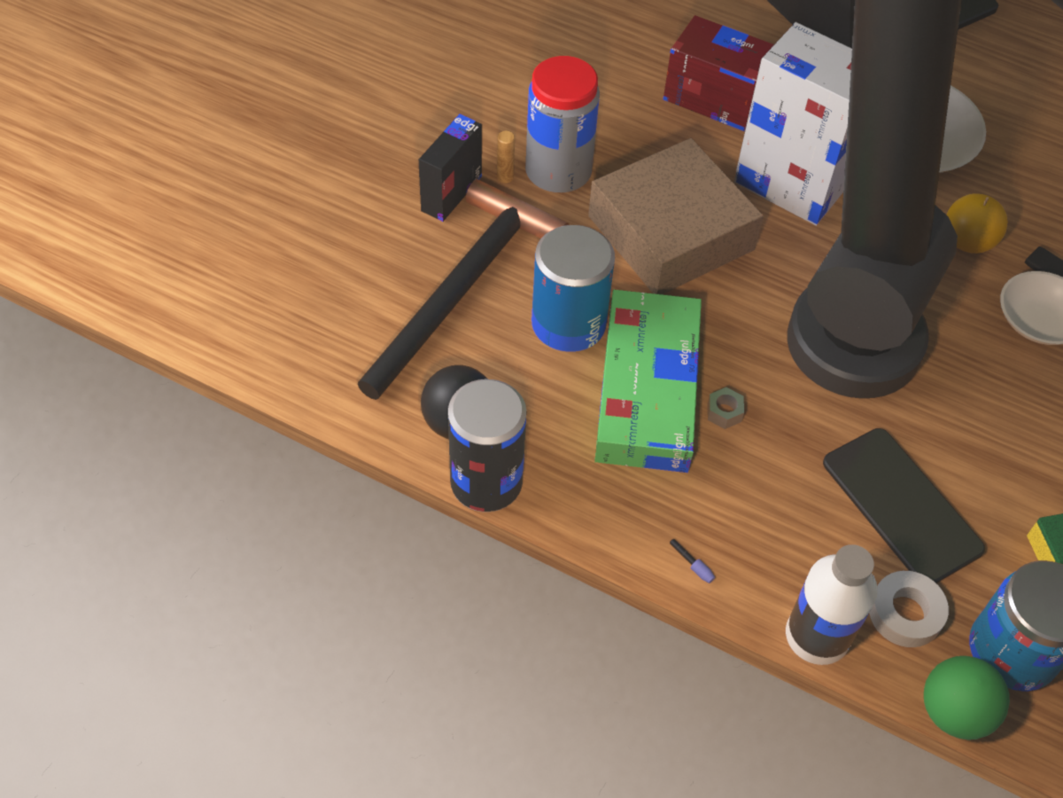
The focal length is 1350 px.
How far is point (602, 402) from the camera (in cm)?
124.5
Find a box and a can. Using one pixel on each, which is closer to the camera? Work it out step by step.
Box: pixel (715, 71), depth ≈ 145.5 cm
Can: pixel (571, 287), depth ≈ 123.4 cm
Depths: 123.4 < 145.5
Closer to the camera: can
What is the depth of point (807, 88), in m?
1.30
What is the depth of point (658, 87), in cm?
153.5
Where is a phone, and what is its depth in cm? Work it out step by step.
Location: (903, 505)
Edges: (848, 443), (958, 570)
Size in the image = sqrt((958 - 848)^2 + (570 - 443)^2) = 168 px
Physical size ≈ 15.2 cm
Depth = focal length * physical size / size in the image = 1350 * 15.2 / 168 = 122.1 cm
